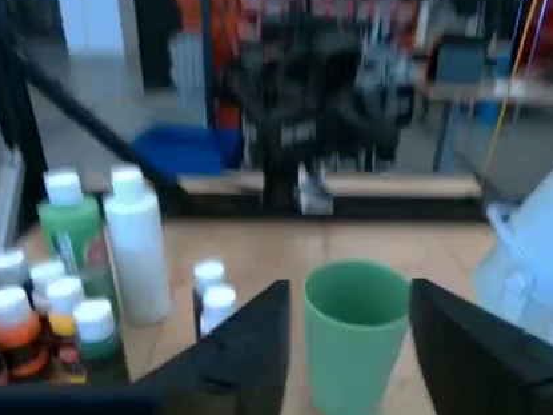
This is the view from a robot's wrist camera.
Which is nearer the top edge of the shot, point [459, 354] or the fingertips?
The fingertips are nearer the top of the shot than point [459, 354].
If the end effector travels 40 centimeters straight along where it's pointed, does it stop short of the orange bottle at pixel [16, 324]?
No
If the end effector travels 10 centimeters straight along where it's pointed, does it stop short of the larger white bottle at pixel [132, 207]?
Yes
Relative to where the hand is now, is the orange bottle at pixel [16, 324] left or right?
Left, that's it.
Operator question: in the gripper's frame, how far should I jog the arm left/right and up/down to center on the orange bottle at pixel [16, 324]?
Aligning the claw with the orange bottle at pixel [16, 324] in the gripper's frame takes 24.0 centimeters to the left and 13.7 centimeters down.
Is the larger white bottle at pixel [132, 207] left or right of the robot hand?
Looks like left.
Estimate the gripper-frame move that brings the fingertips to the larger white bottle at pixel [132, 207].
The gripper should go 17.4 centimeters to the left, 7.1 centimeters down and 28.6 centimeters forward.
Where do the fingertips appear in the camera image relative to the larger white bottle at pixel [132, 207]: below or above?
The fingertips appear below the larger white bottle at pixel [132, 207] in the camera image.
